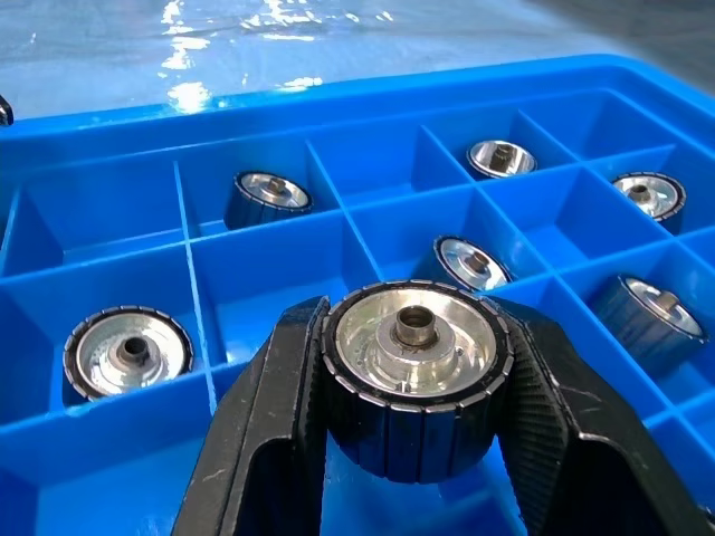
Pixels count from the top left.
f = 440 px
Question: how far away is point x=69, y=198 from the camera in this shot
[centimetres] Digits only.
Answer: 15.8

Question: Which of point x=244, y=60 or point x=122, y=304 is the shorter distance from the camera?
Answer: point x=122, y=304

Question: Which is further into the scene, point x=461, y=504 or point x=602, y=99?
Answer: point x=602, y=99

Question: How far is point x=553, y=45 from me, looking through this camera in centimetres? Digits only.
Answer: 39.7

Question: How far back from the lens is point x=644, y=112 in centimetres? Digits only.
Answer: 21.2

